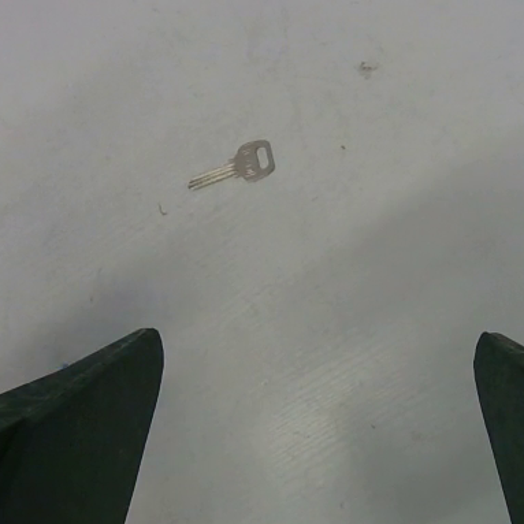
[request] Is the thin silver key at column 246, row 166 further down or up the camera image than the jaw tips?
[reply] Up
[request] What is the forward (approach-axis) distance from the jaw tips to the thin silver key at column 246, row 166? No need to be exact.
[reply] Roughly 17 cm
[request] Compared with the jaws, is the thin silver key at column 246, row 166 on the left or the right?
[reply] Left
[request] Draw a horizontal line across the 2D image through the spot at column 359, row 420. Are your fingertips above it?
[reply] Yes
